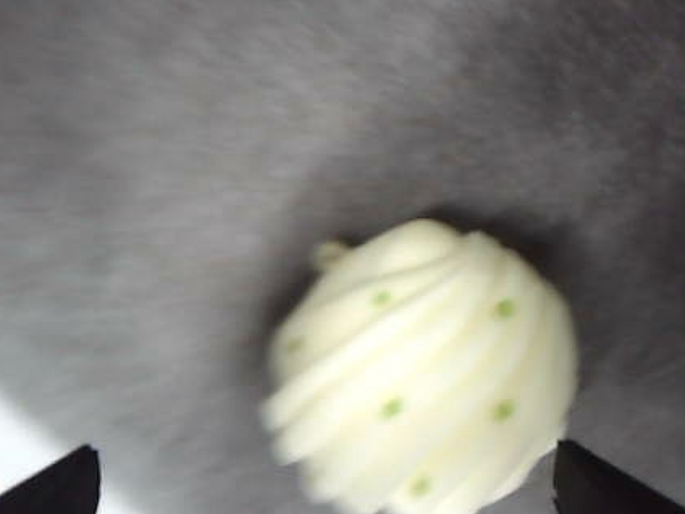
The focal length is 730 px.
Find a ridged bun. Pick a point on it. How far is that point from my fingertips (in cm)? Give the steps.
Where the fingertips would meet: at (332, 468), depth ≈ 12.3 cm
Ridged bun: at (425, 374), depth ≈ 12.1 cm
Ahead = object depth − fingertip depth = 12.1 − 12.3 = -0.2 cm
Right of the fingertips ≈ 1.6 cm
Down from the fingertips ≈ -1.6 cm
Total distance = √(ahead² + right² + down²) = √((-0.2)² + 1.6² + (-1.6)²) = 2.3 cm
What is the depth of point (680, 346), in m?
0.14
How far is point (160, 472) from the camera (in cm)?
15.8
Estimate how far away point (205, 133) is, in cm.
14.4
